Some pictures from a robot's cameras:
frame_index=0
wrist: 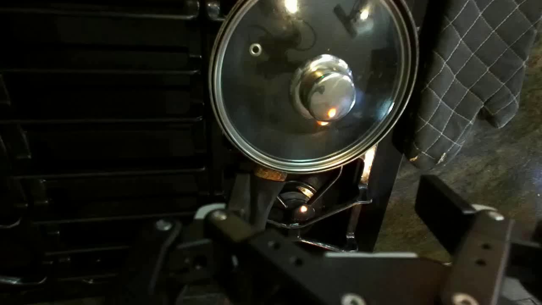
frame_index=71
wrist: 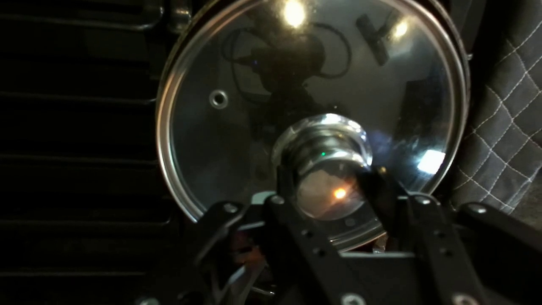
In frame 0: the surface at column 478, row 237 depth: 9 cm
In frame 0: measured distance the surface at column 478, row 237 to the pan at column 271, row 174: 26 cm
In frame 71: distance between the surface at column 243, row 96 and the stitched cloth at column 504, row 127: 27 cm
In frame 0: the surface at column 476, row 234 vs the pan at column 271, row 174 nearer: The surface at column 476, row 234
